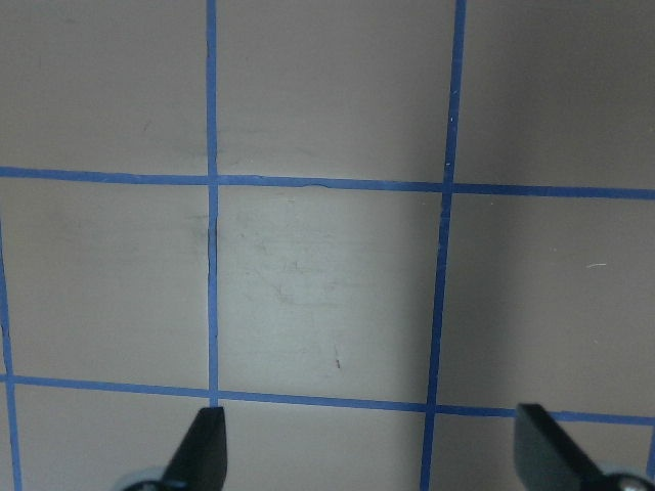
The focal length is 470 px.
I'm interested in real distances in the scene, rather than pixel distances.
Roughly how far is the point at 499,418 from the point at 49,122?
22.49 inches

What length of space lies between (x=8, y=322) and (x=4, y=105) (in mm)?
238

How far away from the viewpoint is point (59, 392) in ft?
1.776

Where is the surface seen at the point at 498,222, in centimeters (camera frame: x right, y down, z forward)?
(16.8, -2.2, 47.7)

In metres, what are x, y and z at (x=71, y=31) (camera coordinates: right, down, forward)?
(-0.264, -0.216, 0.476)

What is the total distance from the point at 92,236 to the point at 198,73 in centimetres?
20.8

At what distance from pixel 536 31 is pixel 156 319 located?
1.592 ft

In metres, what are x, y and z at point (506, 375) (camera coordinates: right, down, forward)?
(0.184, 0.139, 0.502)

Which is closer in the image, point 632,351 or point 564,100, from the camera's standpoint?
point 564,100

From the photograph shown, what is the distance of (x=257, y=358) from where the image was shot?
0.518m

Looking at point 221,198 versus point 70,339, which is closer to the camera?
point 221,198

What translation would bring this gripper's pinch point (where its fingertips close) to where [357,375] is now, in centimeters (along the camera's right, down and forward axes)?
(1.6, 8.4, 35.3)

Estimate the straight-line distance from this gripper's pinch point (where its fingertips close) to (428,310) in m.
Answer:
0.348

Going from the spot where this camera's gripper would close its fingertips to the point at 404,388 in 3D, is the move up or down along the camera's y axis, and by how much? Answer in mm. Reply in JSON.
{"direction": "down", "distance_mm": 97}

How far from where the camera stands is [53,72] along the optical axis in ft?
1.587

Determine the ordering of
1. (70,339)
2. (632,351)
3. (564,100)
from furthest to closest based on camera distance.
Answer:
(70,339)
(632,351)
(564,100)

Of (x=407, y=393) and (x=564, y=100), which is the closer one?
(x=564, y=100)

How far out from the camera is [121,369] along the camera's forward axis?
53.2 cm

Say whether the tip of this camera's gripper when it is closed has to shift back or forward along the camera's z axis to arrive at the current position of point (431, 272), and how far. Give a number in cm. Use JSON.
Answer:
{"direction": "forward", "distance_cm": 32.9}

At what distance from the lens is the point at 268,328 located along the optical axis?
512mm

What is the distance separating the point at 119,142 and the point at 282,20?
208mm

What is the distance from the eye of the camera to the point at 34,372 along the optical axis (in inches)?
21.26

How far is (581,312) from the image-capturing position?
48.5 cm

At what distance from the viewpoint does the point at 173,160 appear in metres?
0.490

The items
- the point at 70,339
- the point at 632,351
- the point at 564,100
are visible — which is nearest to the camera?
the point at 564,100

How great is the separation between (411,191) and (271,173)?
0.472 ft

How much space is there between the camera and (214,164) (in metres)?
0.487
